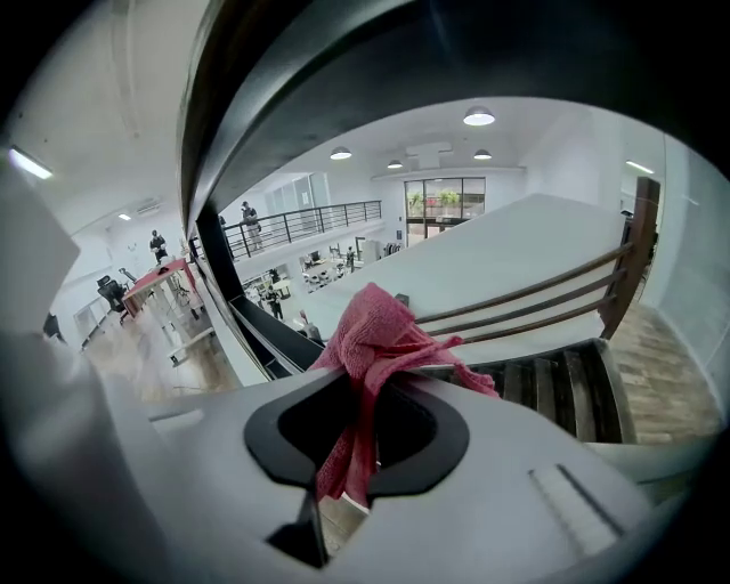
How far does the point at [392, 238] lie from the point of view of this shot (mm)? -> Roughly 7578 millimetres.
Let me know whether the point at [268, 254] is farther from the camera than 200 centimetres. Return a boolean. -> True
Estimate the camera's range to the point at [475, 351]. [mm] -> Roughly 1437 millimetres.
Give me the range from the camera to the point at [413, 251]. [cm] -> Roughly 151.7 centimetres.
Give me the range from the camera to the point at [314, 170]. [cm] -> Roughly 435.4 centimetres.
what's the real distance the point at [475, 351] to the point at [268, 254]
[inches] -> Roughly 176.7 inches.
